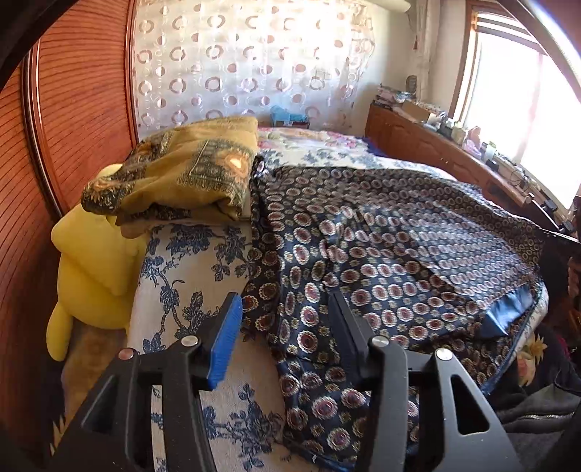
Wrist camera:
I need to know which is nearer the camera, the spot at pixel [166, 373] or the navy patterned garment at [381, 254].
The spot at pixel [166, 373] is closer.
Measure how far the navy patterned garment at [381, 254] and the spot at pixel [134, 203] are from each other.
Straight line: 23.9 centimeters.
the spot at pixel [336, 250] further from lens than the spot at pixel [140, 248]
no
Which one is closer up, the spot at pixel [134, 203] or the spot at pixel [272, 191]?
The spot at pixel [134, 203], by the look of it.
